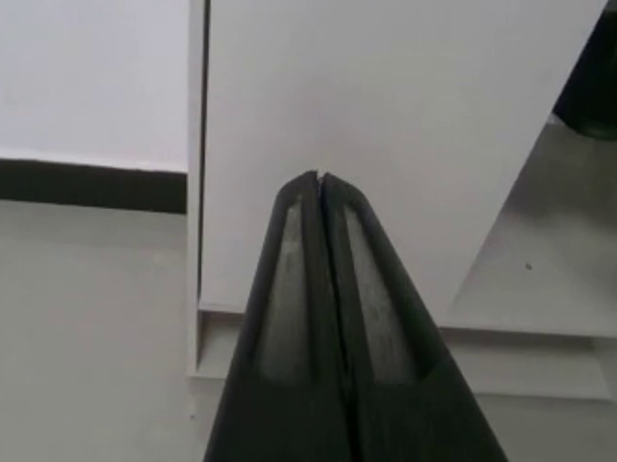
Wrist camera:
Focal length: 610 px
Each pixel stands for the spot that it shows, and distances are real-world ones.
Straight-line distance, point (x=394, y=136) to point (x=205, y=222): 6.4 in.
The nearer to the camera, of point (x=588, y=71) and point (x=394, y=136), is point (x=394, y=136).
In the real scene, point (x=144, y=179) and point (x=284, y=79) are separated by 16.3 in, point to point.
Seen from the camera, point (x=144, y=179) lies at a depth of 29.9 in.
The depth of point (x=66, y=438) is 23.2 in.
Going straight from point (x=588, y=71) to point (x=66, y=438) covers 23.8 in.
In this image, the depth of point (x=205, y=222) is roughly 18.9 in.
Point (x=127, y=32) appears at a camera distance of 24.9 in.
